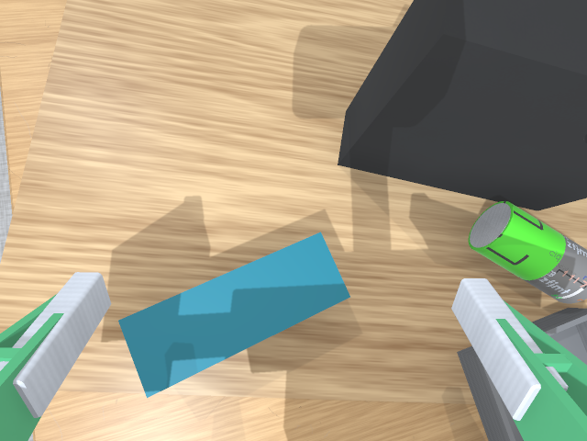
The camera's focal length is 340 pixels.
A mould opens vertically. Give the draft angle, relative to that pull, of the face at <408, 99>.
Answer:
0°
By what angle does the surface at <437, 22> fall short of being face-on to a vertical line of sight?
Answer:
90°
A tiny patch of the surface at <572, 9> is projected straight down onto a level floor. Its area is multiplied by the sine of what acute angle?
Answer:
90°
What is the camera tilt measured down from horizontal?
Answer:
75°
